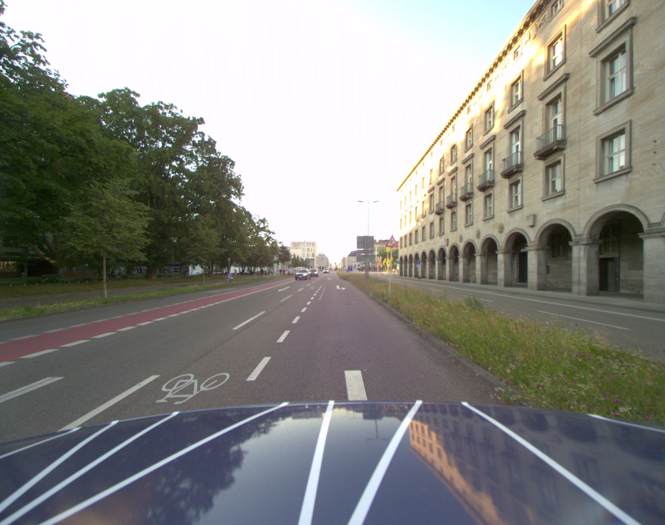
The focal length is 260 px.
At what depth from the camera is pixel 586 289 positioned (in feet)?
49.4

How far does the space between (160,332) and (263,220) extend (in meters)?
56.9

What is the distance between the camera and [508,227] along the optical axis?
72.4 ft

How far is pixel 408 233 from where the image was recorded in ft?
171

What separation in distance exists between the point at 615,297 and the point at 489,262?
16.0 m

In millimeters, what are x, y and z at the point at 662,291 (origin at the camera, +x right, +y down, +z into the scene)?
(14727, 1291, 11544)

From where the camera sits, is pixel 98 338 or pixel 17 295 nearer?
pixel 98 338

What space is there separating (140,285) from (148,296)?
7.87 m

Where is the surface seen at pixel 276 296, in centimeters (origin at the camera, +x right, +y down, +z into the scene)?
(-355, 217, 1622)

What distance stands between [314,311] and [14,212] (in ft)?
44.6

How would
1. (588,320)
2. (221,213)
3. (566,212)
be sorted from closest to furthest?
(588,320)
(566,212)
(221,213)

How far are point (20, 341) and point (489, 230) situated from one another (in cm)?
2975

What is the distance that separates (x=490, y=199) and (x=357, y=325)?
2430cm

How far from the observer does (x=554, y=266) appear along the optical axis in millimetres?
21380

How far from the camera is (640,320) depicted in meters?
9.25

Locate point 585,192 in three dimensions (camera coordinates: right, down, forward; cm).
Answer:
(1478, -408, 1533)

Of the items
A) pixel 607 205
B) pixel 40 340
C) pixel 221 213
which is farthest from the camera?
pixel 221 213

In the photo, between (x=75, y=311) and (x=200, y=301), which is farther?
(x=200, y=301)

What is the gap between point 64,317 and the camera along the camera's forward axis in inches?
405

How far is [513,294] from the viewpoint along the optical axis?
18.5m

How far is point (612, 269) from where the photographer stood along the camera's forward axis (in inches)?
691

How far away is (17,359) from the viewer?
5.12m

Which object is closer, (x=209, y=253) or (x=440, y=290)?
(x=440, y=290)
